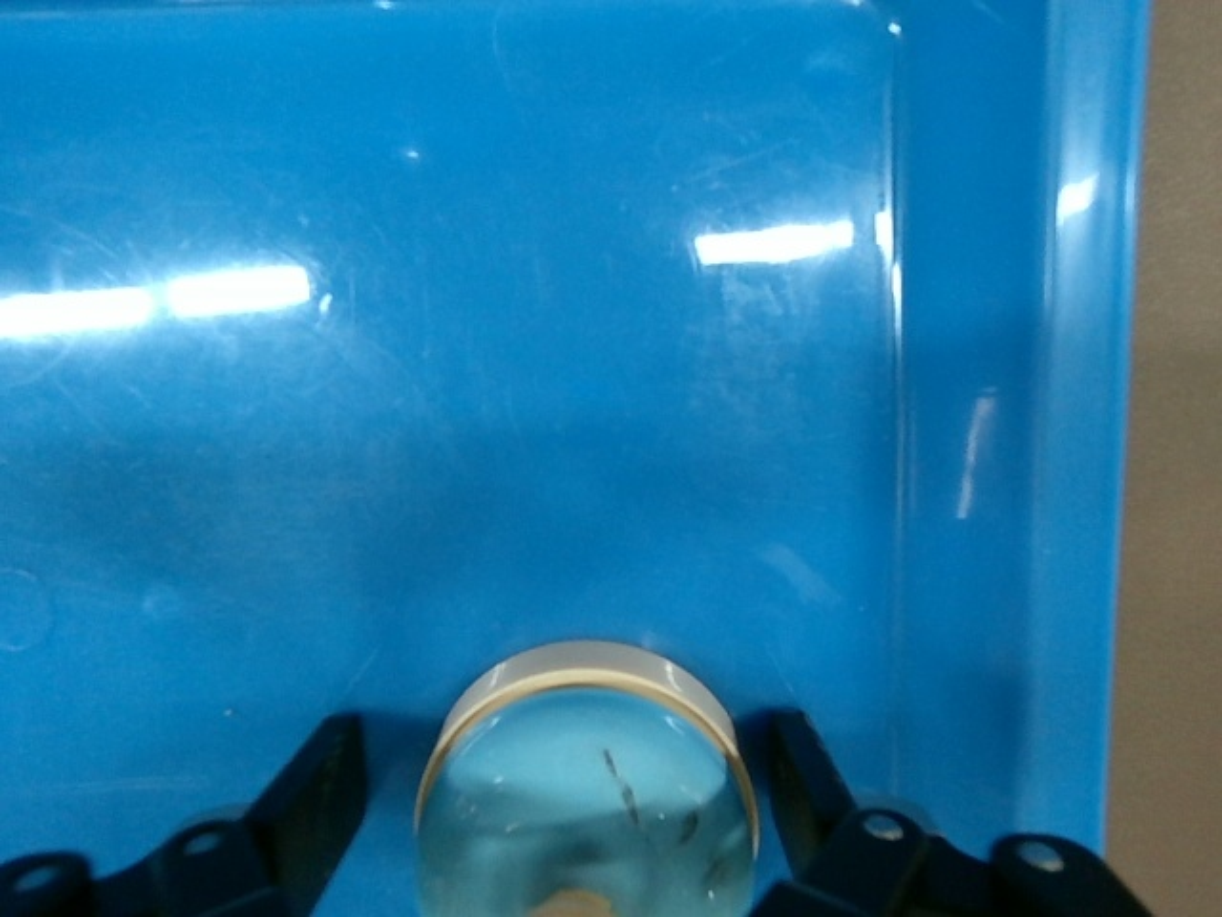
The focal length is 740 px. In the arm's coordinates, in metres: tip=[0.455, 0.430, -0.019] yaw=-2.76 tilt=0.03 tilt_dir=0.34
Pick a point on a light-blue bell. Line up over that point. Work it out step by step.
Light-blue bell: pixel (589, 774)
Spot straight below the gripper: (566, 730)
Offset right in the picture: about 0.008 m
Offset up in the picture: about 0.015 m (as if seen from straight overhead; perspective puts the point's pixel below the landing spot)
Picture right, in the arm's axes = (cos(yaw), sin(yaw)) = (cos(-2.76), sin(-2.76)) = (-0.928, -0.372)
Picture up, in the arm's axes = (-sin(yaw), cos(yaw)) = (0.372, -0.928)
Move = offset right * picture right + offset up * picture up = 0.008 * (-0.928, -0.372) + 0.015 * (0.372, -0.928) = (-0.002, -0.017) m
Target = tip + move = (0.455, 0.430) + (-0.002, -0.017) = (0.453, 0.413) m
Distance to move = sqrt((-0.002)^2 + (-0.017)^2) = 0.017 m
Lined up before the move (within 0.02 m)? 0.017 < 0.02, so yes
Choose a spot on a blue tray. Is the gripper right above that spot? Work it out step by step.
Blue tray: pixel (575, 344)
Spot straight below the gripper: (566, 730)
Offset right in the picture: about 0.006 m
Offset up in the picture: about 0.084 m
Picture right, in the arm's axes = (cos(yaw), sin(yaw)) = (cos(-2.76), sin(-2.76)) = (-0.928, -0.372)
Picture up, in the arm's axes = (-sin(yaw), cos(yaw)) = (0.372, -0.928)
Move = offset right * picture right + offset up * picture up = 0.006 * (-0.928, -0.372) + 0.084 * (0.372, -0.928) = (0.026, -0.080) m
Target = tip + move = (0.455, 0.430) + (0.026, -0.080) = (0.481, 0.350) m
Distance to move = sqrt(0.026^2 + (-0.080)^2) = 0.084 m
Lined up (within 0.02 m)? 0.084 >= 0.02, so no
